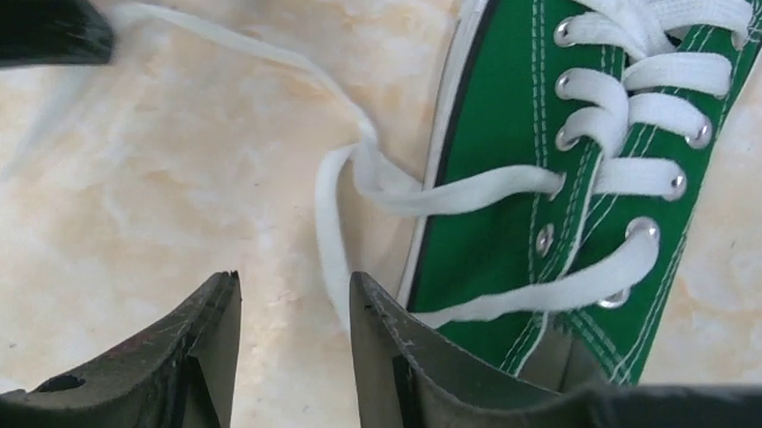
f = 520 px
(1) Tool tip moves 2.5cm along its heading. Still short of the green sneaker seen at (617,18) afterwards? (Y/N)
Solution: Y
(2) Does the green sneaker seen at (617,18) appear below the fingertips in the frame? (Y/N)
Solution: N.
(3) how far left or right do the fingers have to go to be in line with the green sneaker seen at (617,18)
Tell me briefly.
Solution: Probably 9.3cm right.
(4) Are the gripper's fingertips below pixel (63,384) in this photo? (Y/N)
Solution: N.
